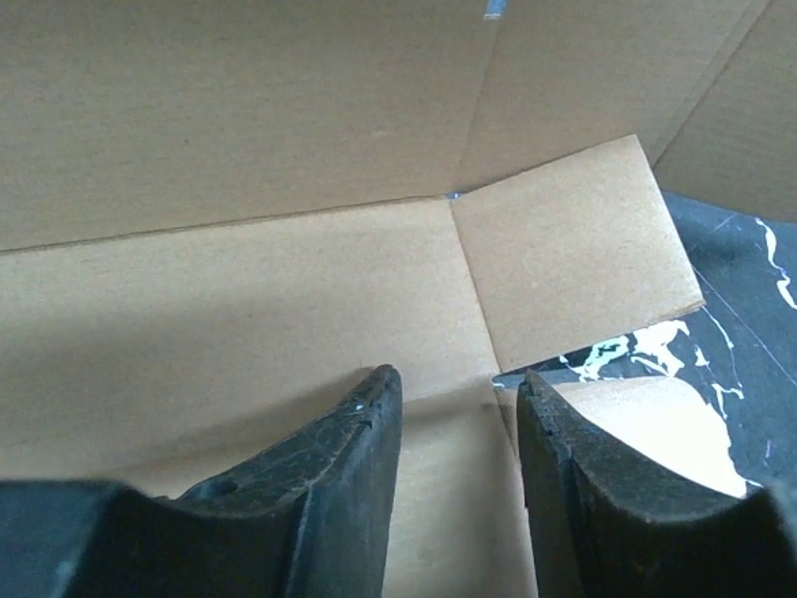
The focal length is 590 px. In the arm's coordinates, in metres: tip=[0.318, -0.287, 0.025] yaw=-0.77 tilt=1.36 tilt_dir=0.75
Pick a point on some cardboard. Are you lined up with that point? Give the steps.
Cardboard: pixel (120, 357)
Going straight down, the gripper lands at: (449, 393)
Error right in the picture ~ -0.080 m
Error up in the picture ~ 0.001 m
Picture right, in the arm's axes = (cos(yaw), sin(yaw)) = (cos(-0.77), sin(-0.77)) = (0.718, -0.696)
Picture up, in the arm's axes = (-sin(yaw), cos(yaw)) = (0.696, 0.718)
Move = error right * picture right + error up * picture up = -0.080 * (0.718, -0.696) + 0.001 * (0.696, 0.718) = (-0.057, 0.056) m
Goal = tip + move = (0.318, -0.287) + (-0.057, 0.056) = (0.261, -0.231) m
Distance to move = sqrt((-0.057)**2 + 0.056**2) = 0.080 m
Lined up (within 0.02 m)? 0.080 >= 0.02, so no
